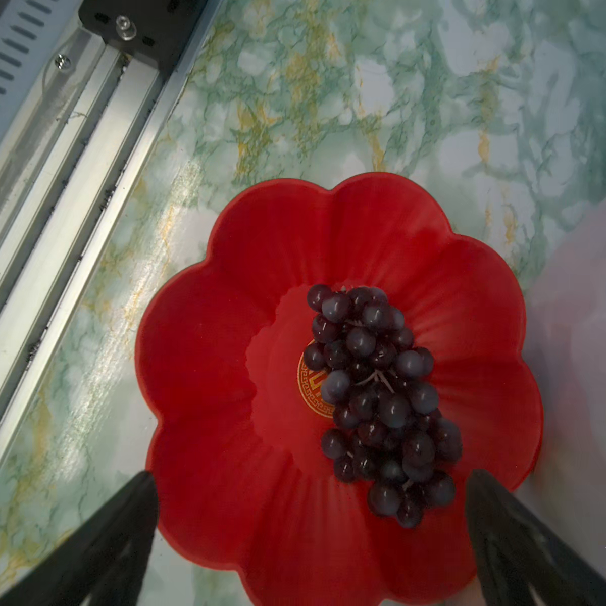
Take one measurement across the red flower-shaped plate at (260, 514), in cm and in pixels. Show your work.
True size: about 22.4 cm
Opposite edges: (149, 405), (533, 378)
Size in the image = sqrt((533 - 149)^2 + (405 - 378)^2) = 385 px
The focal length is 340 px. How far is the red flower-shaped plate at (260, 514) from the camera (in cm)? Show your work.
Distance from the camera = focal length * true size / size in the image = 340 * 22.4 / 385 = 19.8 cm
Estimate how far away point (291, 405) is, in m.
0.237
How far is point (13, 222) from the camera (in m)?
0.227
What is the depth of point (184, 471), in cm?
19.3
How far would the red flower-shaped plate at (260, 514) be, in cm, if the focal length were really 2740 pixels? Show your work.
Distance from the camera = focal length * true size / size in the image = 2740 * 22.4 / 385 = 159.4 cm
